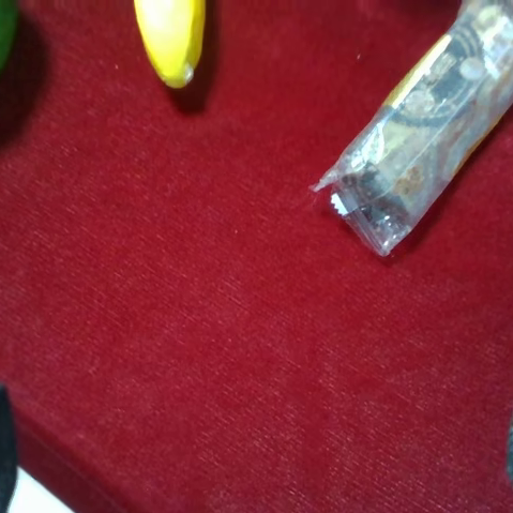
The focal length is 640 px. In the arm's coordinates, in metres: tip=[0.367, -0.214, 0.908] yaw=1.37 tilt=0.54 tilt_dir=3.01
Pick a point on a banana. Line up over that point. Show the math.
Banana: at (170, 24)
Where the gripper would land: (260, 384)
Error right in the image ~ -0.040 m
Error up in the image ~ 0.166 m
Image right, in the arm's axes = (cos(yaw), sin(yaw)) = (cos(1.37), sin(1.37)) = (0.199, 0.980)
Image up, in the arm's axes = (-sin(yaw), cos(yaw)) = (-0.980, 0.199)
Move = error right * image right + error up * image up = -0.040 * (0.199, 0.980) + 0.166 * (-0.980, 0.199) = (-0.171, -0.006) m
Goal = tip + move = (0.367, -0.214) + (-0.171, -0.006) = (0.196, -0.220) m
Length of the move = sqrt((-0.171)**2 + (-0.006)**2) = 0.171 m
Lined up to begin with (within 0.02 m)? 0.171 >= 0.02, so no
